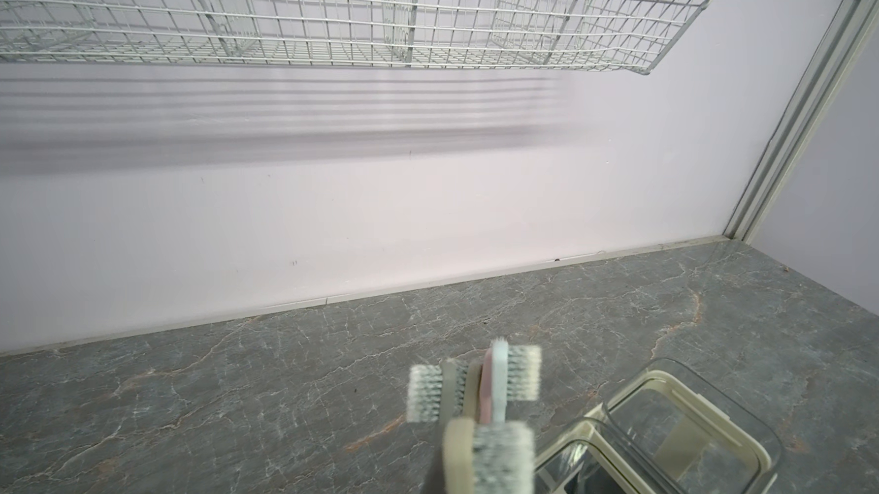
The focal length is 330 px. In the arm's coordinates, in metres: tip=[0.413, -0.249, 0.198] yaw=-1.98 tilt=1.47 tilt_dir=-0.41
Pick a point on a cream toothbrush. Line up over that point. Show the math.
Cream toothbrush: at (458, 477)
Going straight down, the gripper lands at: (462, 465)
Error right in the picture: about -0.001 m
Error up in the picture: about -0.017 m
Picture right, in the arm's axes = (cos(yaw), sin(yaw)) = (cos(-1.98), sin(-1.98)) = (-0.398, -0.917)
Picture up, in the arm's axes = (-sin(yaw), cos(yaw)) = (0.917, -0.398)
Move = error right * picture right + error up * picture up = -0.001 * (-0.398, -0.917) + (-0.017) * (0.917, -0.398) = (-0.015, 0.008) m
Target = tip + move = (0.413, -0.249) + (-0.015, 0.008) = (0.398, -0.241) m
Length of the move = sqrt((-0.015)^2 + 0.008^2) = 0.017 m
Already lined up (within 0.02 m)? 0.017 < 0.02, so yes
